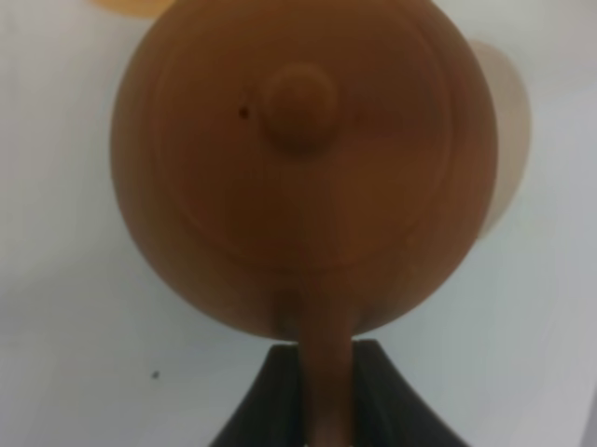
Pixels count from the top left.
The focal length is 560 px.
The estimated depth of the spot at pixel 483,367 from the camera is 36.1 cm.
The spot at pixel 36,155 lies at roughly 19.6 cm from the camera.
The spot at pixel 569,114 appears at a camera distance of 32.9 cm.
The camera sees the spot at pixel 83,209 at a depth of 21.0 cm.
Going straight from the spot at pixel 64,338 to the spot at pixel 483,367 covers 25.6 cm.
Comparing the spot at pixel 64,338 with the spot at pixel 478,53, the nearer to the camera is the spot at pixel 64,338.
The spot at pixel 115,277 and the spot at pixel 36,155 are 5.5 cm apart.
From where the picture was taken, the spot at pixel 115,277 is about 22.3 cm away.
